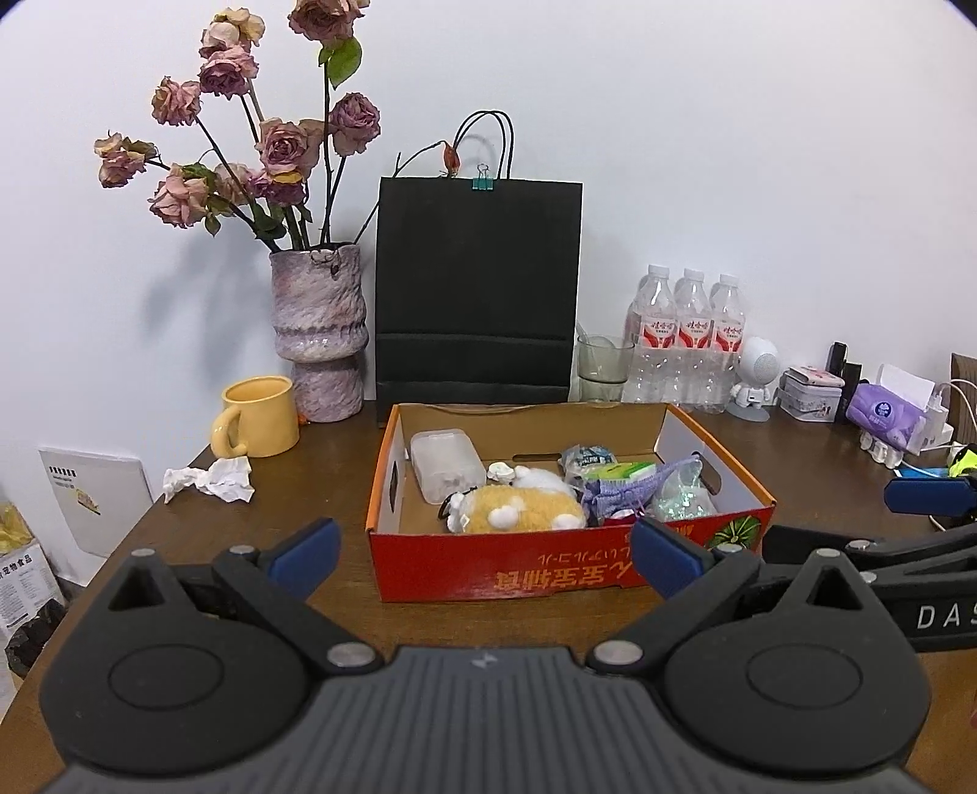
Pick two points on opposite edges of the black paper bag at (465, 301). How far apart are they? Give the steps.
True span ≈ 25.4 cm
Endpoints: (374, 298), (576, 306)
Apparent span = √((576 − 374)² + (306 − 298)²) = 202 px
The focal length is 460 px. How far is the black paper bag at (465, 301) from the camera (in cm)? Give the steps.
Distance = focal length × true span ÷ apparent span = 460 × 25.4 ÷ 202 = 57.8 cm
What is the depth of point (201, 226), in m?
0.606
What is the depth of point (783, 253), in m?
0.638
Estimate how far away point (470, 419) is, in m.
0.514
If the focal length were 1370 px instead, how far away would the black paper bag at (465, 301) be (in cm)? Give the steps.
Distance = focal length × true span ÷ apparent span = 1370 × 25.4 ÷ 202 = 172.3 cm
